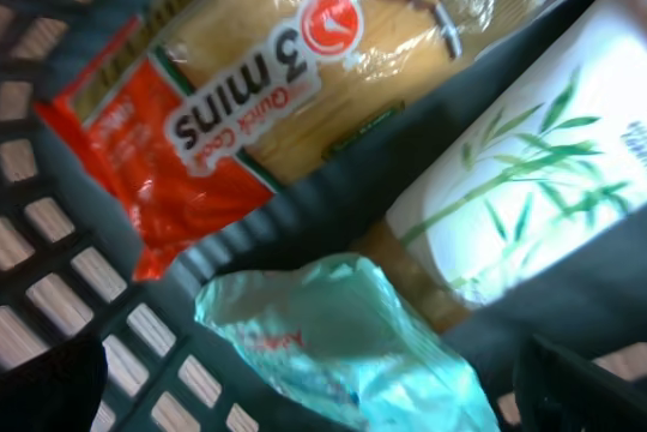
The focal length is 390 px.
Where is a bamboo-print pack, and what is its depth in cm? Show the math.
Location: (530, 180)
Edge pixels: (490, 105), (608, 227)
Span in pixels = √((608 − 490)² + (227 − 105)²) = 170 px
True span ≈ 5.4 cm
Distance from the camera = focal length × true span / span in pixels = 390 × 5.4 / 170 = 12.4 cm
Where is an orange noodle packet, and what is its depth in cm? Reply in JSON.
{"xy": [218, 108], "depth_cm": 12.7}
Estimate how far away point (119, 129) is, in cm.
13.5
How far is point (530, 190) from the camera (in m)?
0.123
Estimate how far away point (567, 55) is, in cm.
11.6
